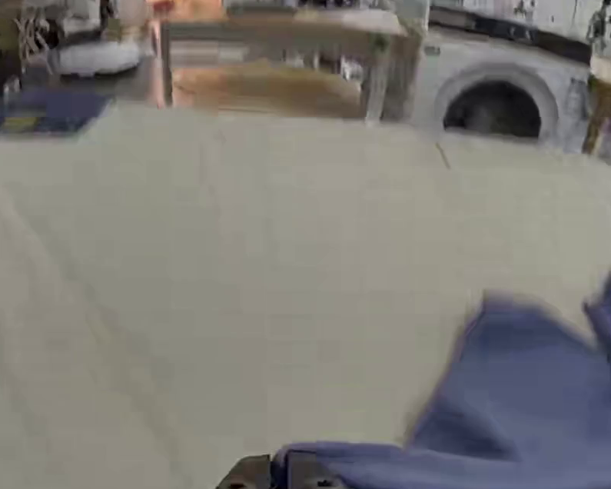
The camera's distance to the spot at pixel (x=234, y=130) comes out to 64.7 centimeters.
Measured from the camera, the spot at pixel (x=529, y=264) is 44.9 centimeters away.
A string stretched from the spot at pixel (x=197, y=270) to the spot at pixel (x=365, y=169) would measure 30.3 centimeters.
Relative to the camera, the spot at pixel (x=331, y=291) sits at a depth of 37.2 centimeters.
